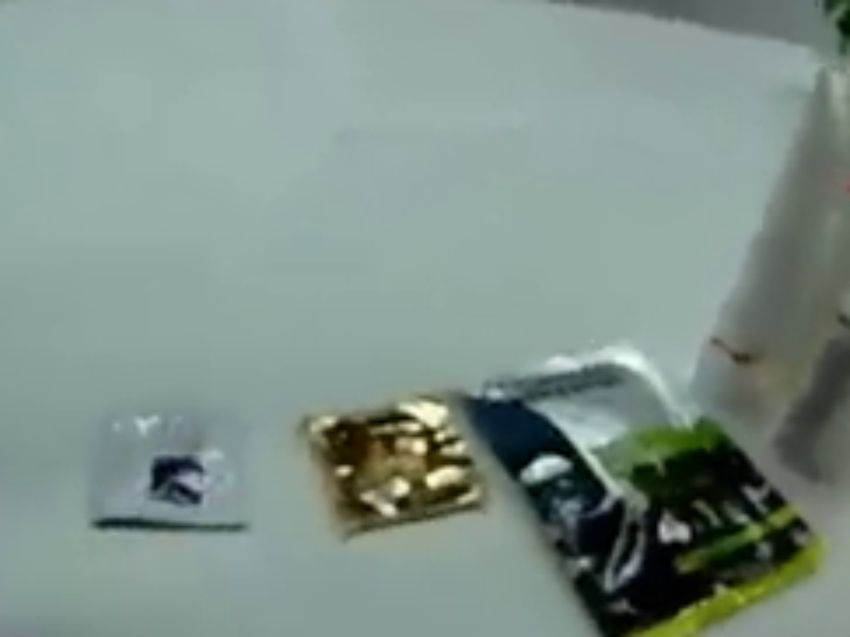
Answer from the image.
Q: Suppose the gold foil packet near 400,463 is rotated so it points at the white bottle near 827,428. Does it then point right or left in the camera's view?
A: right
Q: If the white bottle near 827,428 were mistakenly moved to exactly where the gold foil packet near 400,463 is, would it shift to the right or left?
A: left
